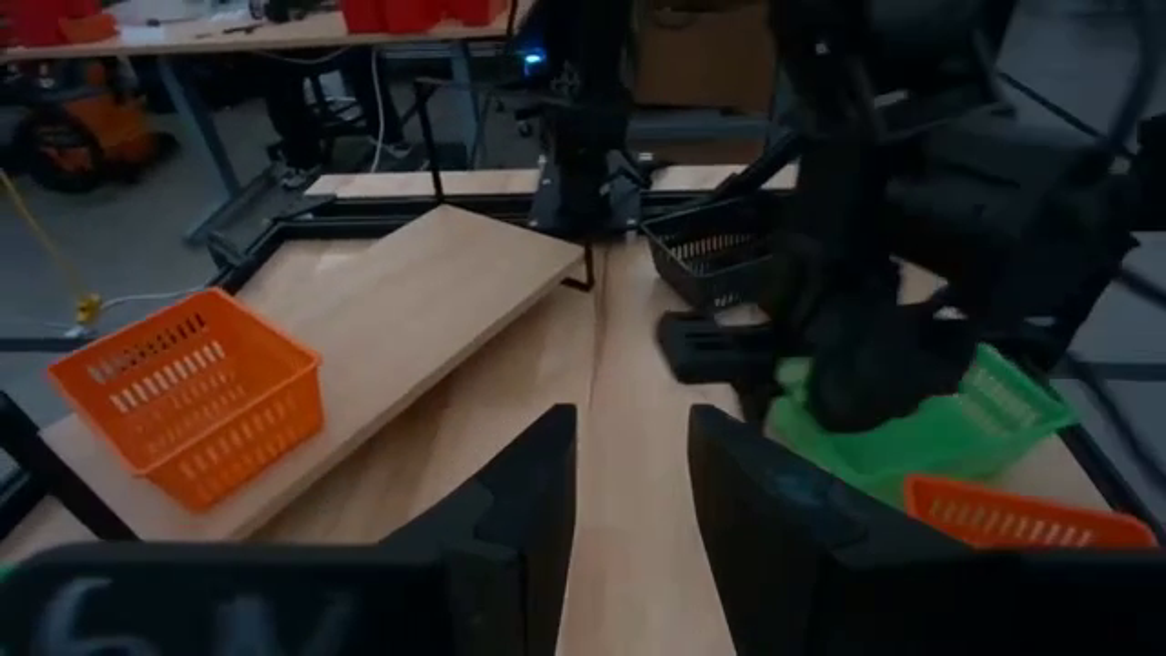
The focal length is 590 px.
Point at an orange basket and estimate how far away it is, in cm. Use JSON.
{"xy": [192, 389], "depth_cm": 43.6}
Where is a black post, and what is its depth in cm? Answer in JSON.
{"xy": [70, 489], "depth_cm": 25.7}
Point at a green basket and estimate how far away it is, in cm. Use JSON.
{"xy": [1017, 418], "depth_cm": 38.6}
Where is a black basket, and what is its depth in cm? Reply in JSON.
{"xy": [711, 239], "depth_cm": 63.8}
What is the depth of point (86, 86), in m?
3.013
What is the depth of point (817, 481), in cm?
7.5
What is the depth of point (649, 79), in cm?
225.6
